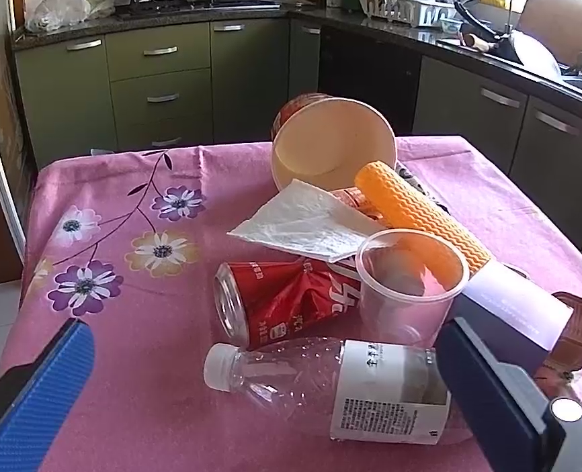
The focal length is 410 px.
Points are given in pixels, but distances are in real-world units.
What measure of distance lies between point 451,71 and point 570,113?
403 millimetres

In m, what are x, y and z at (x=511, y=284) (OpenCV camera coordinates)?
(0.154, 0.036, 0.258)

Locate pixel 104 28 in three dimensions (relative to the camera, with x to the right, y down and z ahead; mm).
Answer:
(-767, -856, 1431)

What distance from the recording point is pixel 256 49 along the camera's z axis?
1.80 m

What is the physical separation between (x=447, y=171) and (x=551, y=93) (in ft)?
1.76

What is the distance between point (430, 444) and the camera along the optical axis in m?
0.24

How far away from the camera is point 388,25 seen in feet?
4.71

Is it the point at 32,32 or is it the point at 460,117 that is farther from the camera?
the point at 32,32

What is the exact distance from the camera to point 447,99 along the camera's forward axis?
3.692 feet

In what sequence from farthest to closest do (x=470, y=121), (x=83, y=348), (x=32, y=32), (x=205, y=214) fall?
(x=32, y=32) > (x=470, y=121) > (x=205, y=214) > (x=83, y=348)

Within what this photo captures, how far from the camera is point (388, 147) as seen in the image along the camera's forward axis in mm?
428

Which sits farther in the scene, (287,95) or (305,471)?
(287,95)

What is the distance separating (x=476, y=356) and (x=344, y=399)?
0.14 m

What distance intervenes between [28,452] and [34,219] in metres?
0.45

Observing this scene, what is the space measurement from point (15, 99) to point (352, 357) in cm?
180.0

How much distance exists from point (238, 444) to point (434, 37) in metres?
1.39

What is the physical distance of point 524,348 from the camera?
0.22 m

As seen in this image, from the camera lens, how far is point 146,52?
157.7 centimetres

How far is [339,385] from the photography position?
8.86 inches

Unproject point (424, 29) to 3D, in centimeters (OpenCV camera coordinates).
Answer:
(52.9, -78.8, 139.8)

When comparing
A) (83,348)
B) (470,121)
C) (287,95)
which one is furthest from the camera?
(287,95)

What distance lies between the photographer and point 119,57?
153.1cm

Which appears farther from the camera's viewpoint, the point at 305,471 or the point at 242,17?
the point at 242,17
